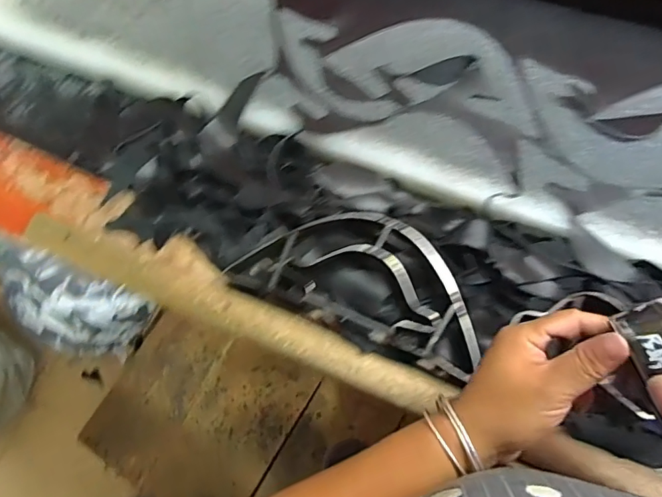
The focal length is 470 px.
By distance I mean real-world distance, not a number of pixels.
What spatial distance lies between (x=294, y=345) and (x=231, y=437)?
96.5cm

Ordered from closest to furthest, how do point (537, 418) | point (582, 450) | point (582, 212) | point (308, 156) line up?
point (537, 418) < point (582, 450) < point (582, 212) < point (308, 156)

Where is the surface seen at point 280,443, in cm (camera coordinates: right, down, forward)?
(-14.1, 53.6, 129.4)

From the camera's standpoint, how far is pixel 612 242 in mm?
505

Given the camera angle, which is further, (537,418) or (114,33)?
(114,33)

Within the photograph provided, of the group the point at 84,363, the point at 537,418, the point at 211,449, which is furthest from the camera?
the point at 84,363

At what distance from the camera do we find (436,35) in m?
0.577

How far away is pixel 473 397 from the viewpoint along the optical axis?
1.077ft

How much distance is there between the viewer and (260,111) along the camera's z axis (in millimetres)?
561

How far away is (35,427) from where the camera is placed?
1.366 meters

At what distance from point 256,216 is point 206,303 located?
0.110 meters

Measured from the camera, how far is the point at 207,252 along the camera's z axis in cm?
51.7

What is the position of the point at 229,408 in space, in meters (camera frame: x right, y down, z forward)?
(-0.285, 0.449, 1.304)

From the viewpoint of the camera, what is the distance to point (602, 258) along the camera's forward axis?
499mm

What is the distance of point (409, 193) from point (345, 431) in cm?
95.4

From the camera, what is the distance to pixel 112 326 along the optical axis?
4.303 feet

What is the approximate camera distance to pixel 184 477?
124.4 centimetres

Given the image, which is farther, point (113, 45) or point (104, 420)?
point (104, 420)

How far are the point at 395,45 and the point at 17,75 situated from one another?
1.722 ft

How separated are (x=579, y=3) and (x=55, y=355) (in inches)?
61.65

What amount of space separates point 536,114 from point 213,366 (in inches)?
42.55

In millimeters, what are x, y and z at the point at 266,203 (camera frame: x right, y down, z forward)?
(-72, -50, 518)
